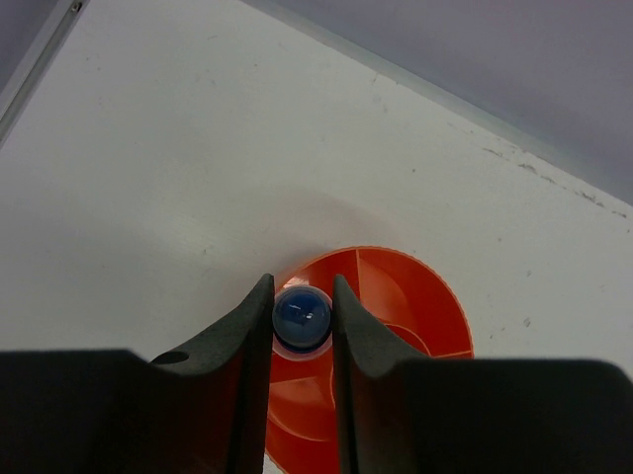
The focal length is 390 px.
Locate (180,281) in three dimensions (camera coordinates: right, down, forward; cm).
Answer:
(-11.3, 3.3, 30.6)

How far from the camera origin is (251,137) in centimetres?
33.1

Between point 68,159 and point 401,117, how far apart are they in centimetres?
28.5

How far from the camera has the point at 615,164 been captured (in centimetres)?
39.4

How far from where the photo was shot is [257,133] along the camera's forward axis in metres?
0.332

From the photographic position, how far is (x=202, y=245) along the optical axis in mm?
312

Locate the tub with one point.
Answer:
(410, 285)

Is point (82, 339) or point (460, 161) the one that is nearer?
point (82, 339)

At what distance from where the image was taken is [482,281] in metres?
0.358

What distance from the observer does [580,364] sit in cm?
3.4

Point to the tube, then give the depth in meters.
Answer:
(303,316), 0.124 meters

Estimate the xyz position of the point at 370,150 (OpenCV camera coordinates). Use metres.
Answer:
(0.043, -0.081, 0.351)

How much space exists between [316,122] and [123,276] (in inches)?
8.09

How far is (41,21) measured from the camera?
12.72 inches

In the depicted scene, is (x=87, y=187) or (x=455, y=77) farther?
(x=455, y=77)

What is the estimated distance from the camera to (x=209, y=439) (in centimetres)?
6.2

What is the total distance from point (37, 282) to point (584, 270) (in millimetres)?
485

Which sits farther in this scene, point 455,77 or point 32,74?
point 455,77

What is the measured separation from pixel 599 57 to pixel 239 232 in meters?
0.309
